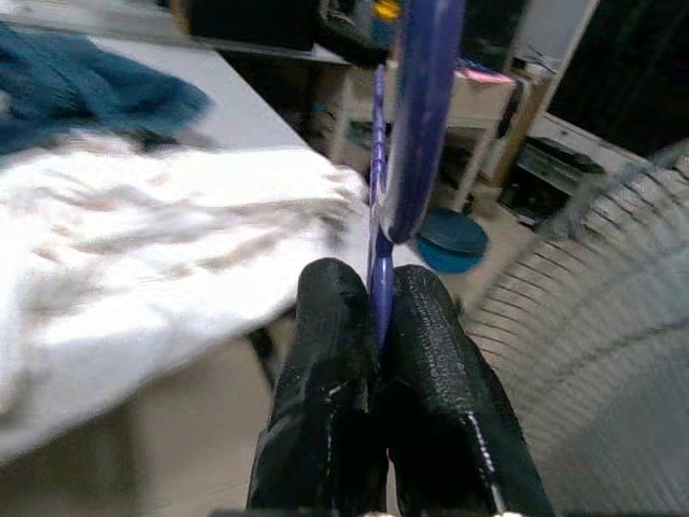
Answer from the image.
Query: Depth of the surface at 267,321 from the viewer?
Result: 27.2 cm
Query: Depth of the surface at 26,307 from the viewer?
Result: 23.1 cm
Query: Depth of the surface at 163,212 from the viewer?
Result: 28.3 cm
